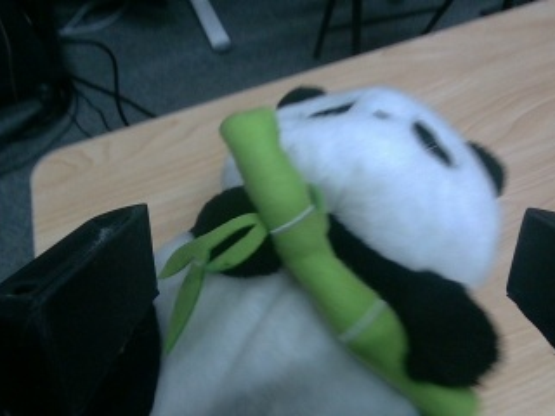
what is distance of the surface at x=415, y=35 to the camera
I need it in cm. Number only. 137.0
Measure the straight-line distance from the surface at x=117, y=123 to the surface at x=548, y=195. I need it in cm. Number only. 123.7
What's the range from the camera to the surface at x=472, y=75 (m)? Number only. 0.326
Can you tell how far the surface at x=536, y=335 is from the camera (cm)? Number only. 20.5
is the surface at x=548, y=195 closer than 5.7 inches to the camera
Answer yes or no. no
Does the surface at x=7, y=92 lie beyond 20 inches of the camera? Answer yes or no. yes
